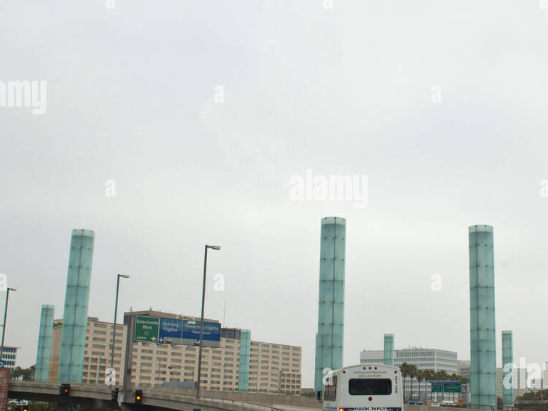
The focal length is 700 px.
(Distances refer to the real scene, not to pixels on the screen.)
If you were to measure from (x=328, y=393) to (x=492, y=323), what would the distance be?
34034mm

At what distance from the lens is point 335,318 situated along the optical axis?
67354 mm

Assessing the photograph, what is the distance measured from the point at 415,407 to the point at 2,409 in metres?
37.2

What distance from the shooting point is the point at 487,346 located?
61216 millimetres

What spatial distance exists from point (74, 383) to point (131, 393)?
18.1 m

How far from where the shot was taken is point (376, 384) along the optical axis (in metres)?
28.5

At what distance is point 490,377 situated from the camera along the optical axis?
6125cm

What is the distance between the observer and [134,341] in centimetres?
6758

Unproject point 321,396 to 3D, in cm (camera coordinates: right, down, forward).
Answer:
(303, 1229, 4432)

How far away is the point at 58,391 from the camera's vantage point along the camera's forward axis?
3118 inches

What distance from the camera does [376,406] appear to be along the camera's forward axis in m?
28.2

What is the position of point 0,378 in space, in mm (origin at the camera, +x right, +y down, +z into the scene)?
(-23179, 14801, 61008)

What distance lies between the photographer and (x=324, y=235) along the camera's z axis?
228ft

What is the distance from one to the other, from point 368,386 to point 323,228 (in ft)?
137

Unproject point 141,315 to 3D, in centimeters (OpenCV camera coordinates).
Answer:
(-1256, 1058, 6752)

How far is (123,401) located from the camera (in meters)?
60.5

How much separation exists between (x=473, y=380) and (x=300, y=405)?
1904 centimetres
